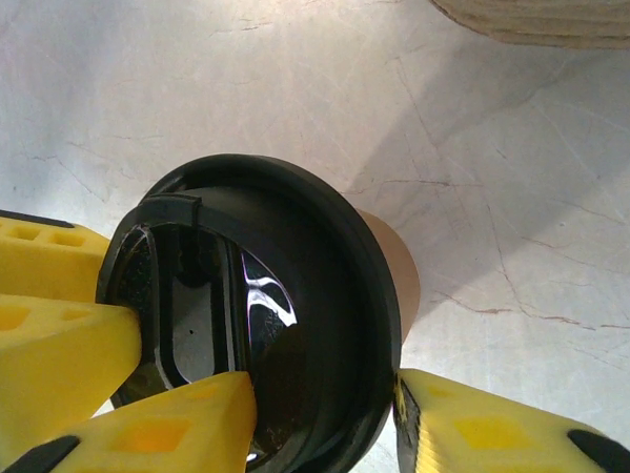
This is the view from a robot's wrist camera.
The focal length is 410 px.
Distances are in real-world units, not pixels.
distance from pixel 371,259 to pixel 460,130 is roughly 3.9 inches
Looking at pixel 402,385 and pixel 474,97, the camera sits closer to pixel 402,385.
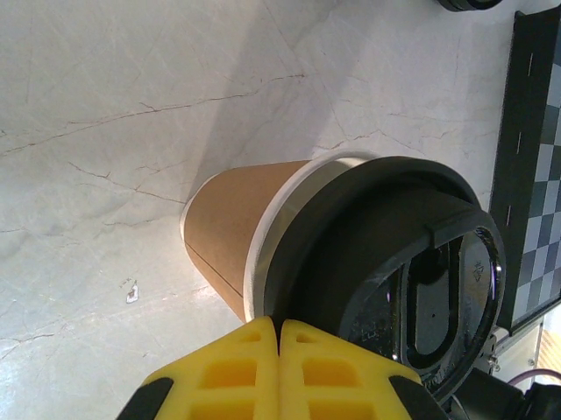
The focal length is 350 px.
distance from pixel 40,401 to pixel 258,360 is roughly 5.8 inches
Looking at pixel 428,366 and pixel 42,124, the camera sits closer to pixel 428,366.
